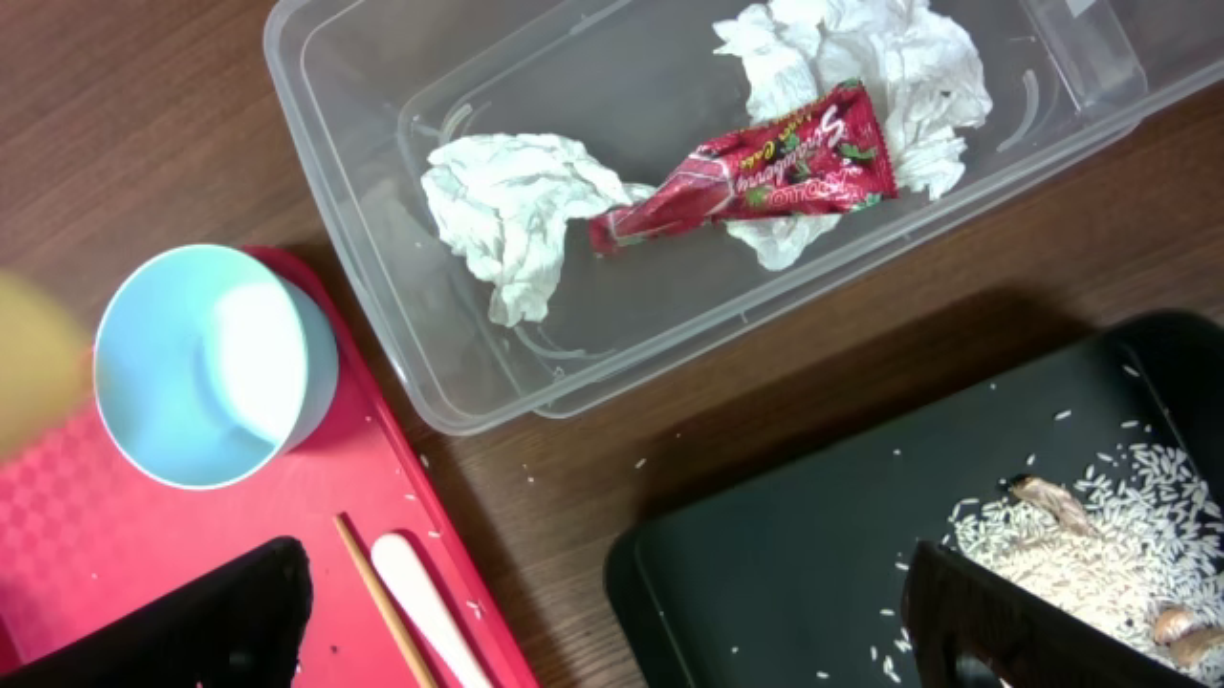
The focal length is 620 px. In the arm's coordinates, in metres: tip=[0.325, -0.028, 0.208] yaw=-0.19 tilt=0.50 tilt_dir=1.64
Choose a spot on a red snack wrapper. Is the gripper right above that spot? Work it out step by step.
Red snack wrapper: at (800, 165)
Spot straight below the gripper: (666, 436)
Gap right in the picture ~ 0.059 m
Gap up in the picture ~ 0.122 m
Picture right, in the arm's axes = (cos(yaw), sin(yaw)) = (cos(-0.19), sin(-0.19)) = (0.982, -0.189)
Picture up, in the arm's axes = (-sin(yaw), cos(yaw)) = (0.189, 0.982)
Move = gap right * picture right + gap up * picture up = 0.059 * (0.982, -0.189) + 0.122 * (0.189, 0.982) = (0.081, 0.109) m
Goal = tip + move = (0.325, -0.028) + (0.081, 0.109) = (0.406, 0.081) m
Length of the move = sqrt(0.081**2 + 0.109**2) = 0.136 m
Lined up (within 0.02 m)? 0.136 >= 0.02, so no
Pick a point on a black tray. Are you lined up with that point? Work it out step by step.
Black tray: at (754, 580)
Spot straight below the gripper: (666, 436)
Gap right in the picture ~ 0.043 m
Gap up in the picture ~ -0.068 m
Picture right, in the arm's axes = (cos(yaw), sin(yaw)) = (cos(-0.19), sin(-0.19)) = (0.982, -0.189)
Picture up, in the arm's axes = (-sin(yaw), cos(yaw)) = (0.189, 0.982)
Move = gap right * picture right + gap up * picture up = 0.043 * (0.982, -0.189) + (-0.068) * (0.189, 0.982) = (0.029, -0.075) m
Goal = tip + move = (0.325, -0.028) + (0.029, -0.075) = (0.354, -0.103) m
Length of the move = sqrt(0.029**2 + (-0.075)**2) = 0.080 m
Lined up (within 0.02 m)? 0.080 >= 0.02, so no
